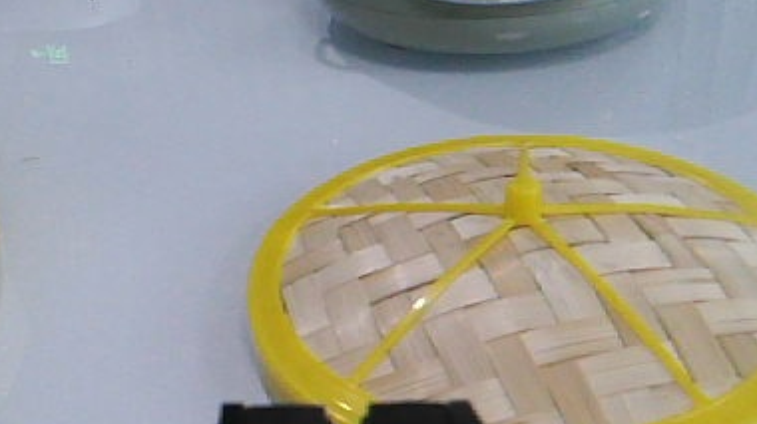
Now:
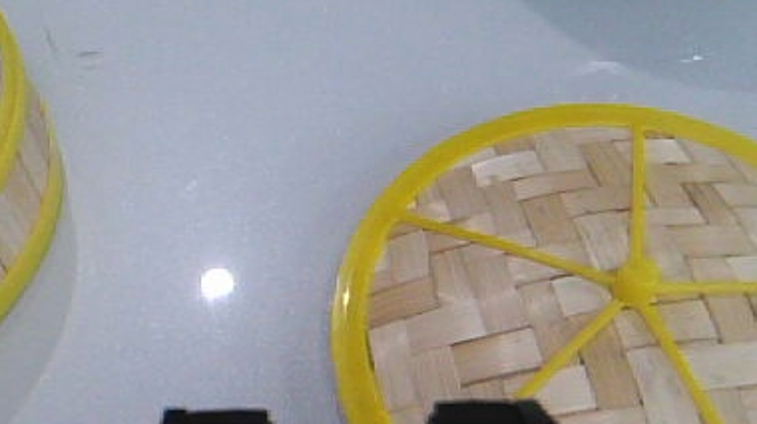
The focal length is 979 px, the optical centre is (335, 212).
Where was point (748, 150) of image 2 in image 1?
[624, 148]
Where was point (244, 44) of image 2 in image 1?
[173, 144]
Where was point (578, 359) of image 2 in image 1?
[477, 264]
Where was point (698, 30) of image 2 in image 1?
[576, 104]
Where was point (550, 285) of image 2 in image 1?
[449, 224]
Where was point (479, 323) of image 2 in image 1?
[384, 258]
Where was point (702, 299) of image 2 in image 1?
[588, 217]
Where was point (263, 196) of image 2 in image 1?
[187, 234]
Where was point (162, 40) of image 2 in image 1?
[99, 148]
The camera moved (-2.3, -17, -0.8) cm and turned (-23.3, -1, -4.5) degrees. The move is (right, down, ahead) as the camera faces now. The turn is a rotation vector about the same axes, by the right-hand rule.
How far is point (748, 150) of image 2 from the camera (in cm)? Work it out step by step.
Match in image 1: (624, 148)
Lens distortion: small
With the camera's turn undone = (624, 148) rotated by (23.3, 1, 4.5) degrees = (699, -261)
Disparity in y = -261 − 150 = -411 px
Pixels from centre = -261 − 212 = -473 px
Depth = (focal length × move down − pixels from centre × move ahead) ÷ disparity = (979 × (-17) − (-473) × (-0.8)) ÷ (-411) = (-16643 − 378.4) ÷ (-411) = -17021.4 ÷ (-411) = 41.4 cm
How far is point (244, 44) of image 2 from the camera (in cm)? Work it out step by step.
Match in image 1: (173, 144)
Lens distortion: small
With the camera's turn undone = (173, 144) rotated by (23.3, 1, 4.5) degrees = (195, -306)
Disparity in y = -306 − 44 = -350 px
Pixels from centre = -306 − 212 = -518 px
Depth = (focal length × move down − pixels from centre × move ahead) ÷ disparity = (979 × (-17) − (-518) × (-0.8)) ÷ (-350) = (-16643 − 414.4) ÷ (-350) = -17057.4 ÷ (-350) = 48.7 cm
